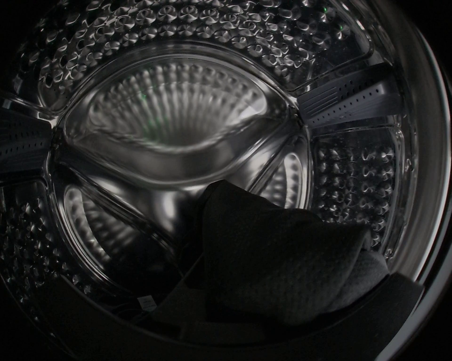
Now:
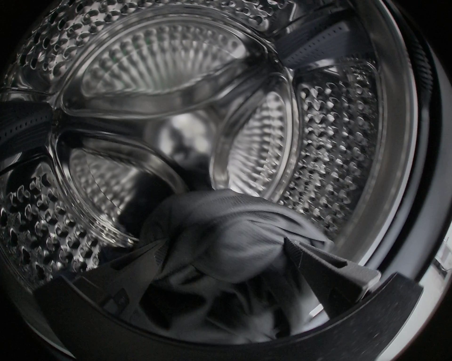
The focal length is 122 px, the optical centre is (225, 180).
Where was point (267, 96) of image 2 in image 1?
[285, 157]
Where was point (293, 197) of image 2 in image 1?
hidden
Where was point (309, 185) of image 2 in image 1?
hidden
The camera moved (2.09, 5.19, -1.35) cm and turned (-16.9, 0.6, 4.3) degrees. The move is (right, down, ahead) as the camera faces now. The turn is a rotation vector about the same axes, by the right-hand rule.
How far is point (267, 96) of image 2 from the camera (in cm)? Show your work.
Match in image 1: (285, 157)
Lens distortion: too large to triangulate
Depth by eye ≈ 19.1 cm
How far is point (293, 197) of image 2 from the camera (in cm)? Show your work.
Match in image 1: hidden, so can't triangulate
Depth by eye ≈ 23.8 cm
